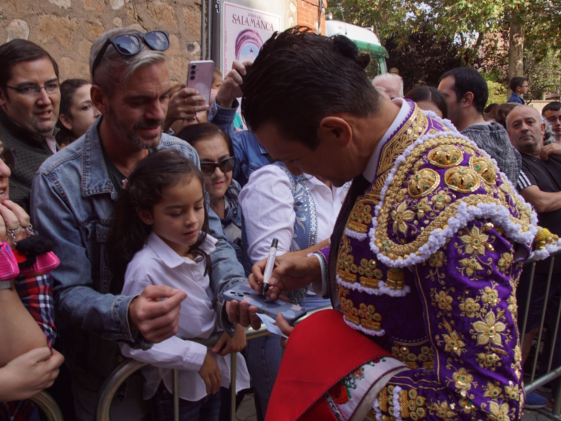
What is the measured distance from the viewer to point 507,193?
3.95ft

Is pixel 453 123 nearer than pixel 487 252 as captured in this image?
No

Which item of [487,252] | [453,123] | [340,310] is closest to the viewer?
[487,252]

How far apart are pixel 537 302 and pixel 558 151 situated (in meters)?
1.21

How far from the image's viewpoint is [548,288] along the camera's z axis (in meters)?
3.31

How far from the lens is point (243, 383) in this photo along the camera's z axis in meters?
2.17

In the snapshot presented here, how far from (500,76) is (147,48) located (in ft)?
92.1

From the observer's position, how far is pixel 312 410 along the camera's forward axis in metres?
1.36

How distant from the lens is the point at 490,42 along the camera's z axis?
24.6m

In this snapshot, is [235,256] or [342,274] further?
[235,256]

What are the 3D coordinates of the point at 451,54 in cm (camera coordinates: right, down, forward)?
(798, -728, 2293)

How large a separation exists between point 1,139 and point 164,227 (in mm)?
1320

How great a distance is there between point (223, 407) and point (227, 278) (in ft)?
2.92

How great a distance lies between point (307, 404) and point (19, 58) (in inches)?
100

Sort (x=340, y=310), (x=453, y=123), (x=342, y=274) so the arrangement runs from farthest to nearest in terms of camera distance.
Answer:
(x=453, y=123) → (x=340, y=310) → (x=342, y=274)

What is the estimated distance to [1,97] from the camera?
2.76 meters

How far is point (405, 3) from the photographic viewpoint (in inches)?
777

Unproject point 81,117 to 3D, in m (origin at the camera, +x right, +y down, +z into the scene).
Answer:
(-1.41, -0.66, 3.41)

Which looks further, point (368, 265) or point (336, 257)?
point (336, 257)

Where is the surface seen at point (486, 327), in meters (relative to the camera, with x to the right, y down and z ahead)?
(0.45, 0.25, 1.07)

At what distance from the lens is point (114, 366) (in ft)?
6.15

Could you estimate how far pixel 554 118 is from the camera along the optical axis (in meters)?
6.85

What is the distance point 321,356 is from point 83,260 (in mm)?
1005
